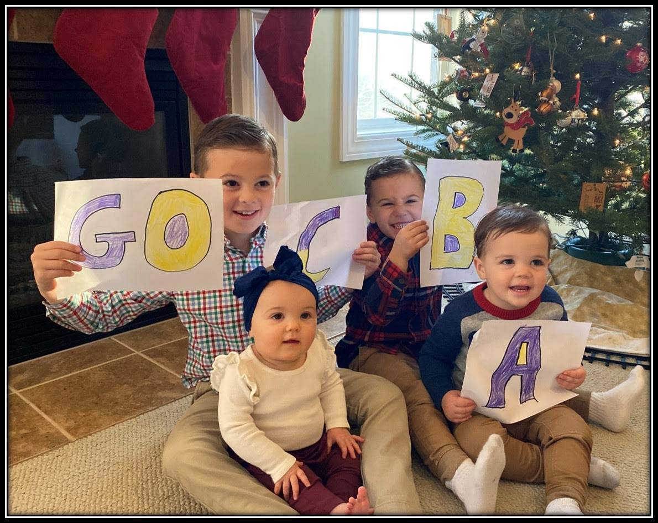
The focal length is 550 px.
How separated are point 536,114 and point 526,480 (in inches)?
48.3

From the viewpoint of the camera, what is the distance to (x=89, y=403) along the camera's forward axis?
1.36 m

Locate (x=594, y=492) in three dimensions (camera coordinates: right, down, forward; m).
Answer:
(0.49, 0.42, 1.00)

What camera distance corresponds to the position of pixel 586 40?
5.62 feet

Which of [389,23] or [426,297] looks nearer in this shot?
[426,297]

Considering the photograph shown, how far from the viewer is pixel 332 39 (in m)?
2.44

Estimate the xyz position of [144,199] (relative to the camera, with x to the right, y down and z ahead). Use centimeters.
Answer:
(-34, -11, 101)

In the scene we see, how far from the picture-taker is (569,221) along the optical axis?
2.11 m

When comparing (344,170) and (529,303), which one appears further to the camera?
(344,170)

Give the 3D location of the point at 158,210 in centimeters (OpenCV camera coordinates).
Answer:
(-32, -9, 102)

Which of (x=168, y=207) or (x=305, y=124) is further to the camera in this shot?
(x=305, y=124)

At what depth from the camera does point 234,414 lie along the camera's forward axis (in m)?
0.89

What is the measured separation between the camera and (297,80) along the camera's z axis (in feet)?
5.93

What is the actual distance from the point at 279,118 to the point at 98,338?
3.12 feet

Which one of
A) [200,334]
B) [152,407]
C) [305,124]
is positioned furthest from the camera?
[305,124]

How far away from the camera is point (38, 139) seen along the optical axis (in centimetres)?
154

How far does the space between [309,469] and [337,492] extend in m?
0.06

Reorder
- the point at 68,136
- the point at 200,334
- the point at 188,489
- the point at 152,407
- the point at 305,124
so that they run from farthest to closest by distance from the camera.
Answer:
the point at 305,124 → the point at 68,136 → the point at 152,407 → the point at 200,334 → the point at 188,489

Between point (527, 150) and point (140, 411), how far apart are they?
60.0 inches

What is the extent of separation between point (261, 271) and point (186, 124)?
3.56ft

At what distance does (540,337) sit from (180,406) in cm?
86

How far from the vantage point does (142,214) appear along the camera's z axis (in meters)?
1.01

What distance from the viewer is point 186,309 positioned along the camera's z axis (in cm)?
113
